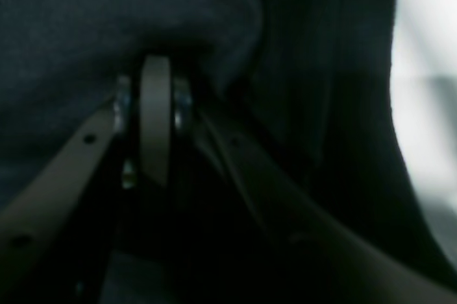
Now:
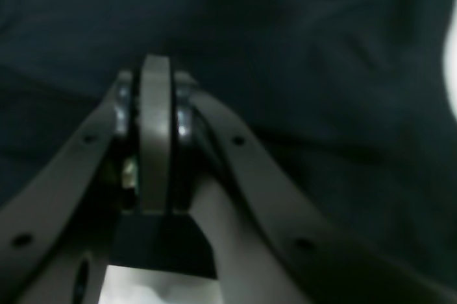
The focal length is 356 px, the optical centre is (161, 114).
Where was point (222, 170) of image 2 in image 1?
on the gripper
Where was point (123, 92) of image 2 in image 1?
on the gripper
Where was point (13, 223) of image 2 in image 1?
on the gripper
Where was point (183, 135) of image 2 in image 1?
moved
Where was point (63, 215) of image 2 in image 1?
on the gripper
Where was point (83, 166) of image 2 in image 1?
on the gripper
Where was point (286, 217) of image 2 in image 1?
on the gripper
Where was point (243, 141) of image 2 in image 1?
on the gripper
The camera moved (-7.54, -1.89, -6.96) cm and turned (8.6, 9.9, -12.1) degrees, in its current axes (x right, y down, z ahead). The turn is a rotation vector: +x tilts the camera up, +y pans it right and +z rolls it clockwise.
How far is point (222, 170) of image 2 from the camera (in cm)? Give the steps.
Same point in image 1: it moves with the camera, so can't triangulate
Estimated depth: about 7.7 cm
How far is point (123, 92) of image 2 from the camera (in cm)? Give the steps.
Same point in image 1: it moves with the camera, so can't triangulate
Estimated depth: about 10.0 cm
